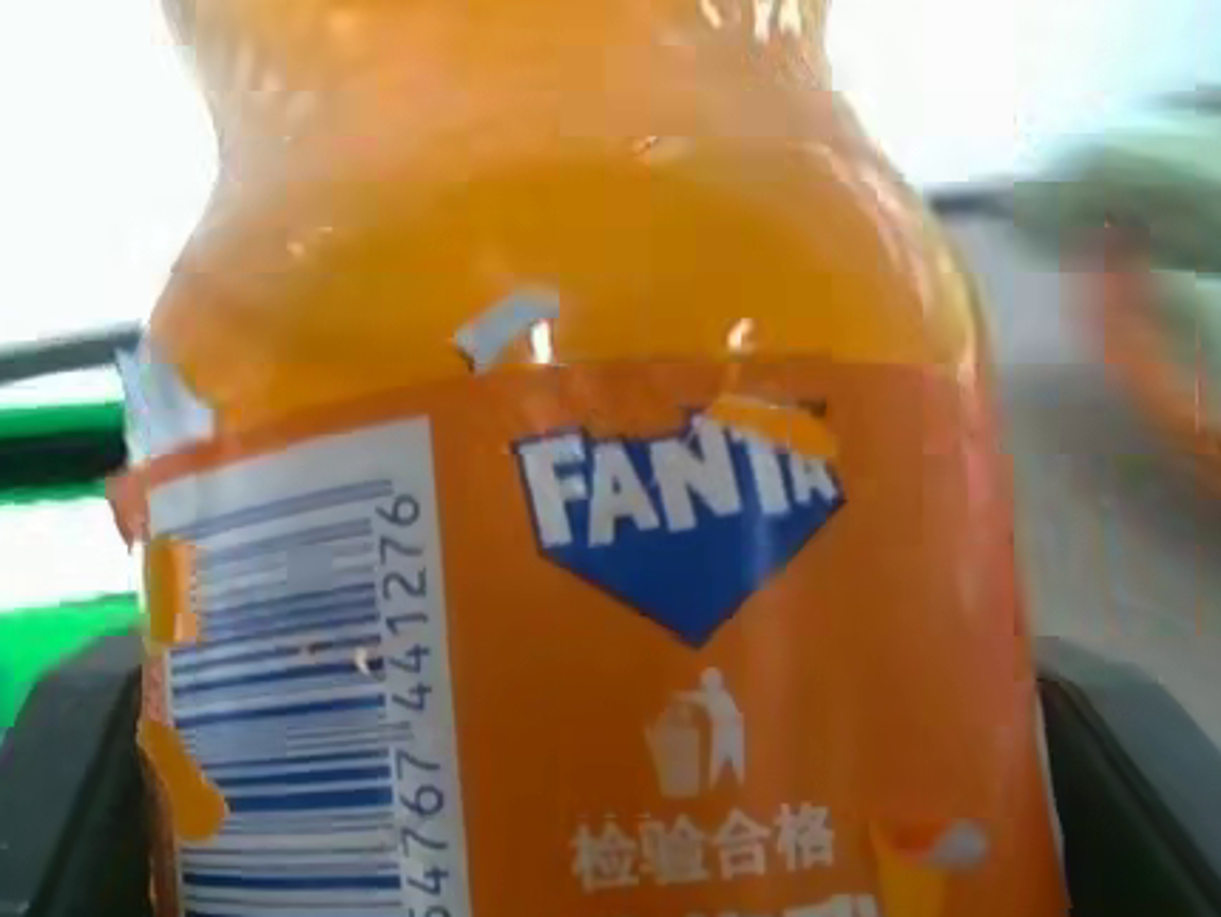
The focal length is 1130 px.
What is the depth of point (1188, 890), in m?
0.06
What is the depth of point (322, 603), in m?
0.06
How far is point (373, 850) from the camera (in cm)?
6.0
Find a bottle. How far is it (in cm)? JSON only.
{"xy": [611, 875], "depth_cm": 5.7}
